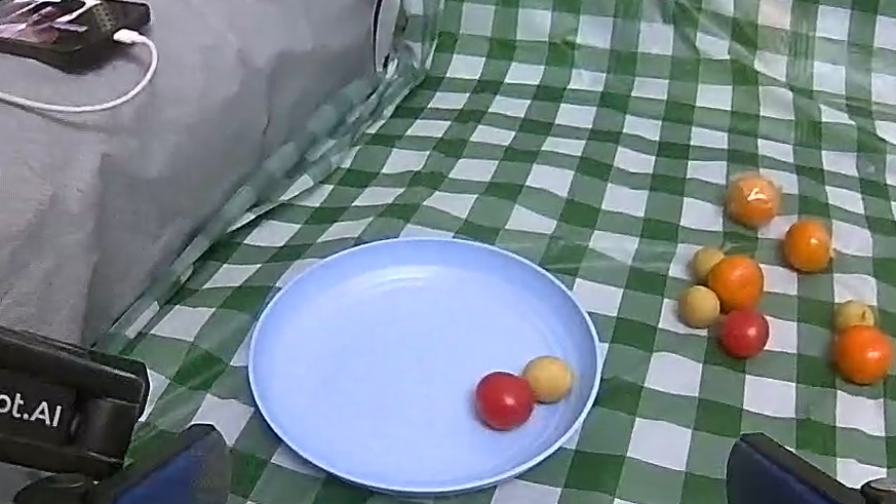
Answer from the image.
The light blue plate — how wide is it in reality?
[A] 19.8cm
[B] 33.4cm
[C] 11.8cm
A

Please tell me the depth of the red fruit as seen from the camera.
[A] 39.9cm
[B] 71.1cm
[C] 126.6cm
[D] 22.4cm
A

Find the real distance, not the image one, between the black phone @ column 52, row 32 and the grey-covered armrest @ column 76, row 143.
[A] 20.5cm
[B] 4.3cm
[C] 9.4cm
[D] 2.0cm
C

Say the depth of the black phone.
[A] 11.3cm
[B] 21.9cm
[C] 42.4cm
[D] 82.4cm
C

